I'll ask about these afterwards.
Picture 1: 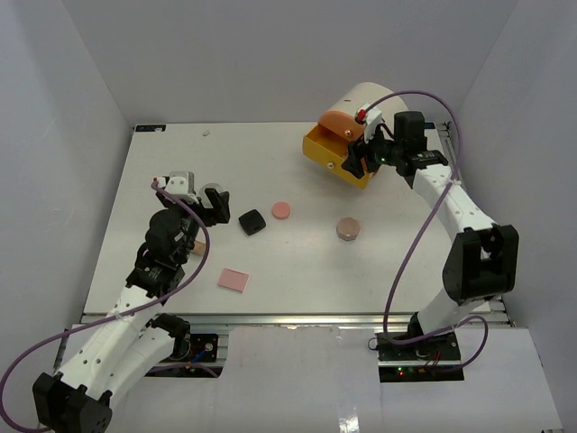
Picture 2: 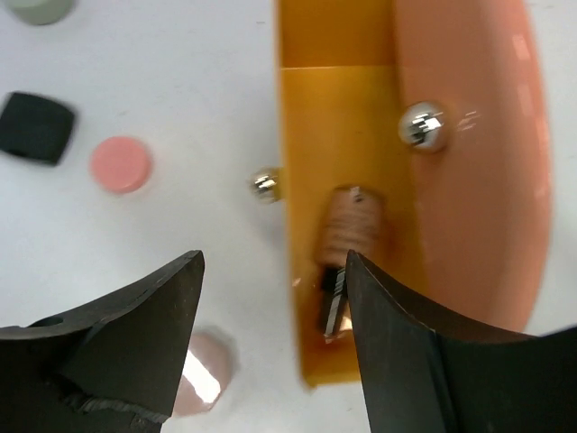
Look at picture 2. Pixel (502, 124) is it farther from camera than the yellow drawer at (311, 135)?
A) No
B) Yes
A

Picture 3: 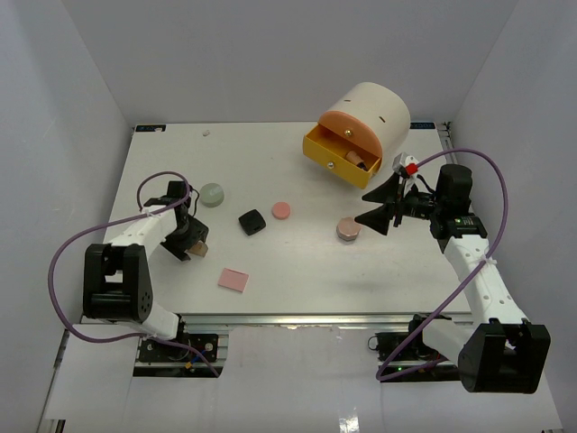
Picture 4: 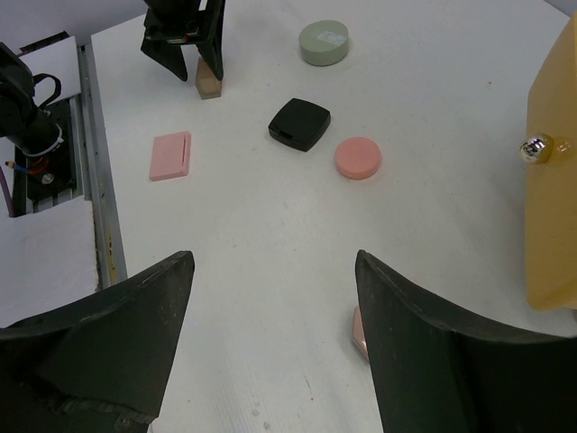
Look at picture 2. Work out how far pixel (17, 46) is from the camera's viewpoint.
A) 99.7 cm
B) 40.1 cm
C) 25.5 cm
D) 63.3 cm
B

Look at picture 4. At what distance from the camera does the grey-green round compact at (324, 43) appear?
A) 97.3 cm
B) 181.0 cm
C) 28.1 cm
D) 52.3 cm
D

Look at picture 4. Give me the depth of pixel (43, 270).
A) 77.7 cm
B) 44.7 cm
B

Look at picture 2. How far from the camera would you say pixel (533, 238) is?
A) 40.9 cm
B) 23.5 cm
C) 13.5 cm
C

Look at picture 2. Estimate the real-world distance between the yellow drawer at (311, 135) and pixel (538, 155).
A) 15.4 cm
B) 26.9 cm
A

